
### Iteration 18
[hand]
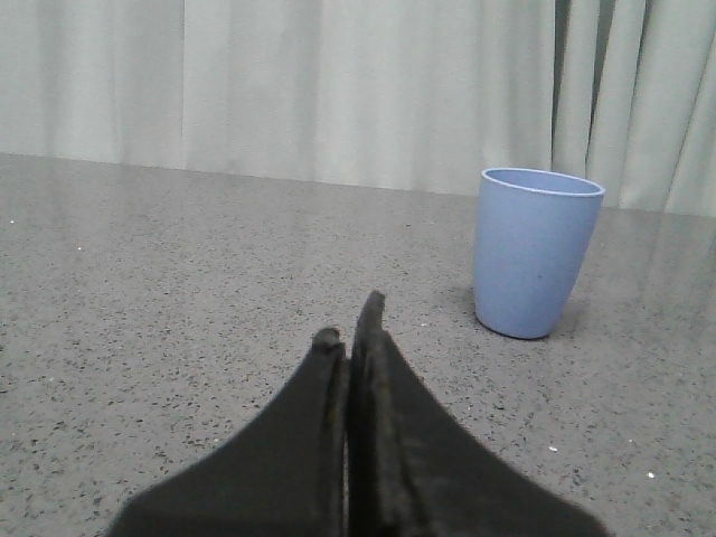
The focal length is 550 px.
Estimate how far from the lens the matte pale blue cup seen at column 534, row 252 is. The range from the camera to the matte pale blue cup seen at column 534, row 252 is 34.3 cm.

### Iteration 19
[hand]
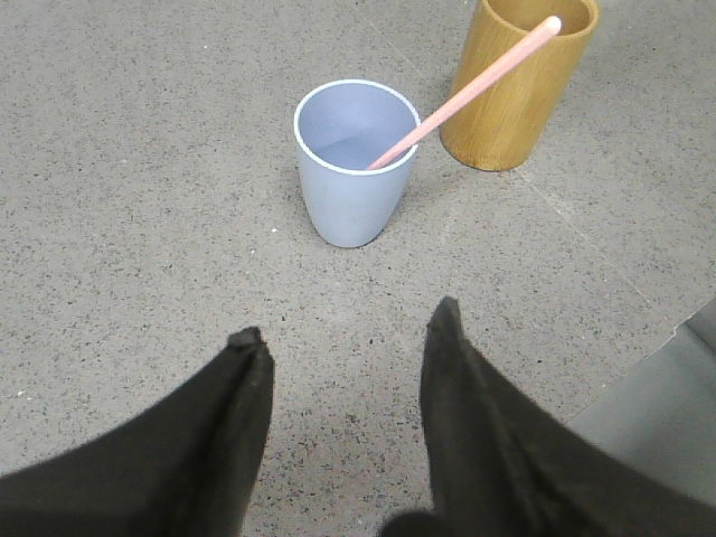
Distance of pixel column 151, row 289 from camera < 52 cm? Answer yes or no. Yes.
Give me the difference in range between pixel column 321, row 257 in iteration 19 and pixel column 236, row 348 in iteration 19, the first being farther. Taking pixel column 236, row 348 in iteration 19 as the reference, pixel column 321, row 257 in iteration 19 is farther away by 30.0 cm.
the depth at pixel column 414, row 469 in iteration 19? Pixel column 414, row 469 in iteration 19 has a depth from the camera of 33.4 cm.
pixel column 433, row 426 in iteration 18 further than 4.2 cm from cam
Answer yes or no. Yes.
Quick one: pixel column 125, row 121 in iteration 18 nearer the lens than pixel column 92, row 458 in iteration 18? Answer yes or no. No.
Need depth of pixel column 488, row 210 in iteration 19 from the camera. The camera depth at pixel column 488, row 210 in iteration 19 is 44.2 cm.
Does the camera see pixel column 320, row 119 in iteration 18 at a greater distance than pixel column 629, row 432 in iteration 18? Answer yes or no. Yes.
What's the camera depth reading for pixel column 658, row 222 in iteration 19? Measured from the camera, pixel column 658, row 222 in iteration 19 is 44.9 cm away.
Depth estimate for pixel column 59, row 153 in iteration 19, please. In camera coordinates, pixel column 59, row 153 in iteration 19 has a depth of 44.0 cm.
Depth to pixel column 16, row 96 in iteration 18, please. The range from the camera to pixel column 16, row 96 in iteration 18 is 73.5 cm.
